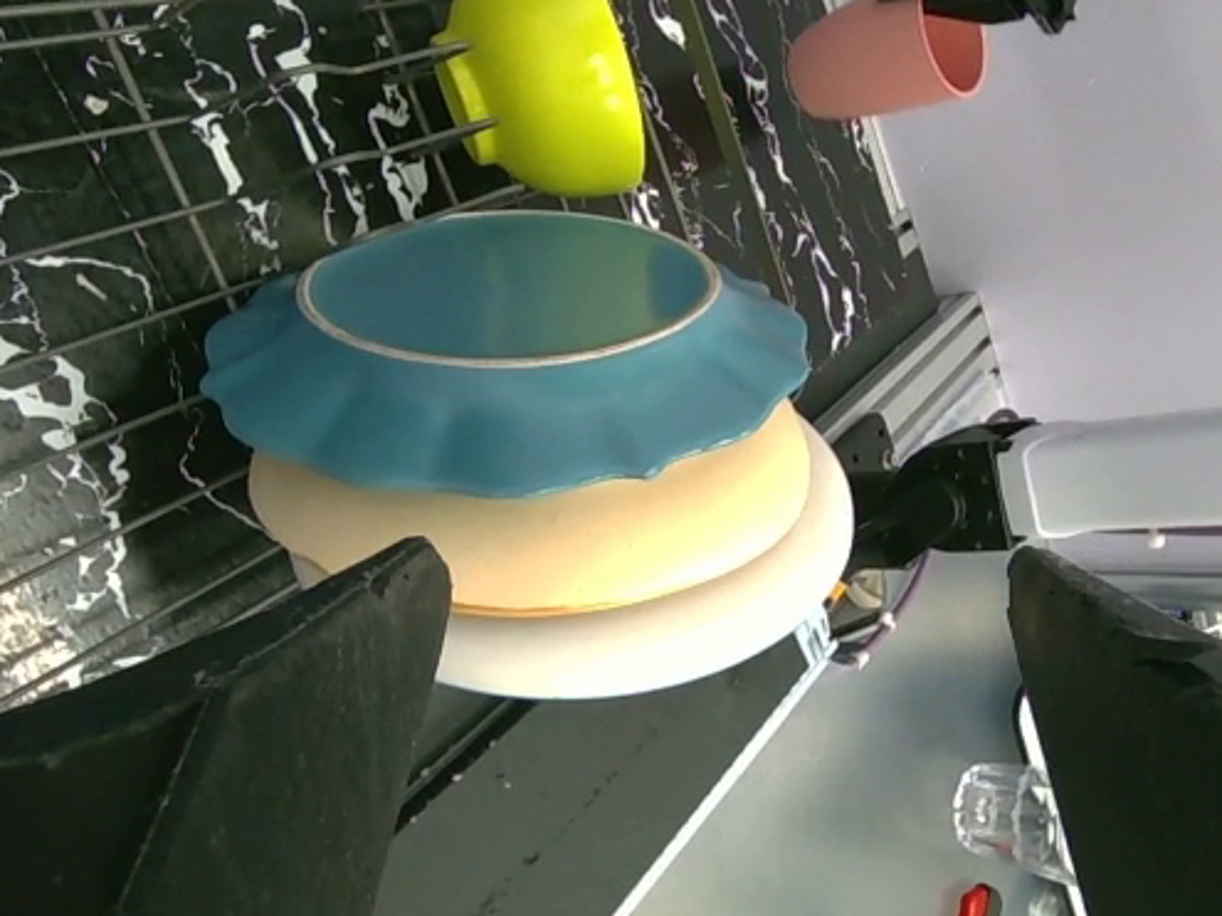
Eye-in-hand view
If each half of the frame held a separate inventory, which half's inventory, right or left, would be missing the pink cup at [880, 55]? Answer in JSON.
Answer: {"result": "left"}
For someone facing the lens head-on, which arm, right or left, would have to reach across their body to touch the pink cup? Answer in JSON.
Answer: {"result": "right"}
